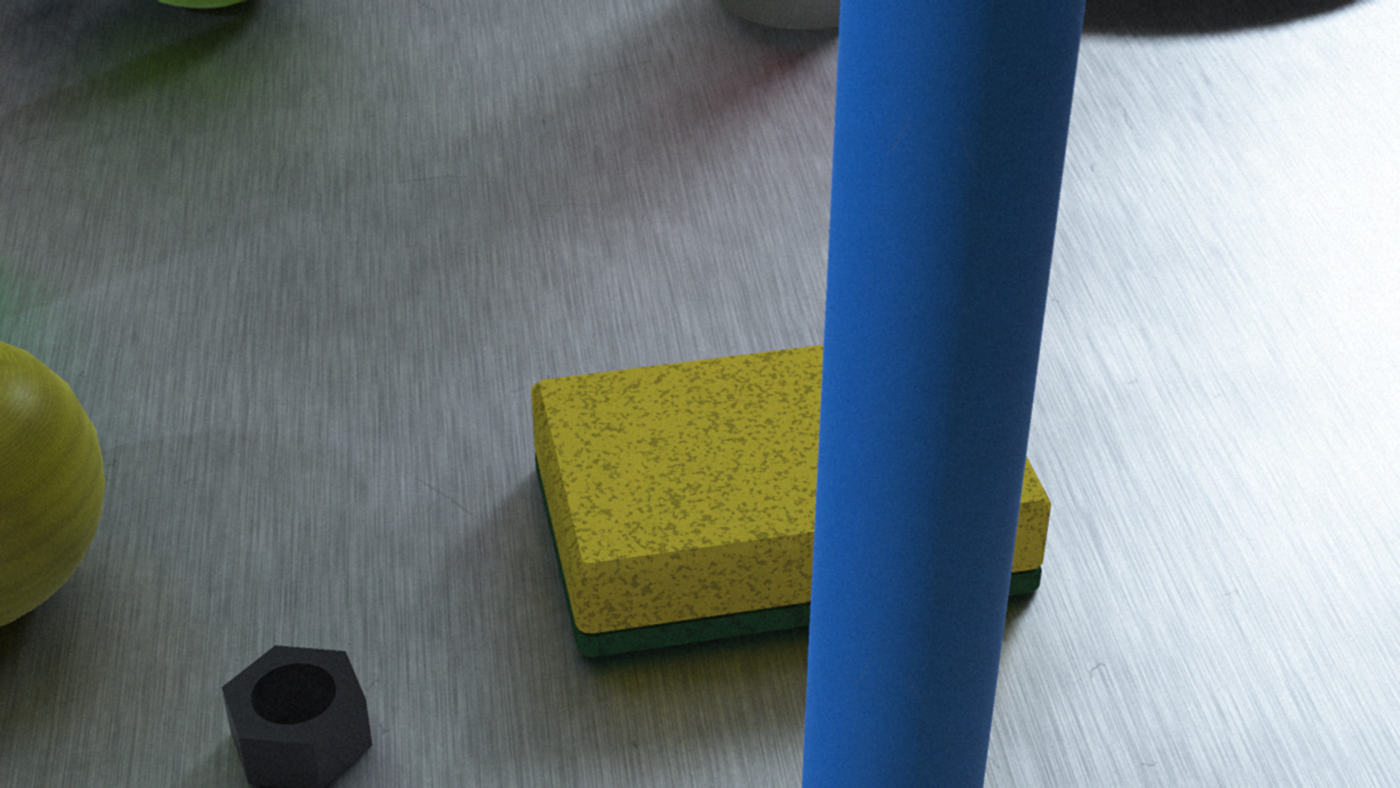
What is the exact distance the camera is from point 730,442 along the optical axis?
45.4cm

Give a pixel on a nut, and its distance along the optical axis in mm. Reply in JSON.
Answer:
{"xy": [304, 742], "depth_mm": 400}

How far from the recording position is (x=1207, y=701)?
1.405 feet

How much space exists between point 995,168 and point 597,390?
0.886 ft

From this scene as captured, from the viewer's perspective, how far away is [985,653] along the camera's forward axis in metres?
0.251

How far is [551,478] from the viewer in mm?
447

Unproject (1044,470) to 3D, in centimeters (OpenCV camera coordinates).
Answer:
(8.2, 1.8, 48.7)

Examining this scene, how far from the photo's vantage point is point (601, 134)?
60.9 centimetres

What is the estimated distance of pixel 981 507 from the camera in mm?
233

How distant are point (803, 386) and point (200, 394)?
0.501 feet

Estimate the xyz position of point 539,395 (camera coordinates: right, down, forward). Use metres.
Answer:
(-0.037, 0.000, 0.468)

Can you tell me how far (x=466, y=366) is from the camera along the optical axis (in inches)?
20.42

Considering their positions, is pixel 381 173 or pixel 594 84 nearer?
pixel 381 173

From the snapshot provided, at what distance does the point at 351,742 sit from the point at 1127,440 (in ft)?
0.661

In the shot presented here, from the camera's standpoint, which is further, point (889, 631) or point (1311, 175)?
point (1311, 175)

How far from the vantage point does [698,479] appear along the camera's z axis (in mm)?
444

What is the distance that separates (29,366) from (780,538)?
0.529 ft
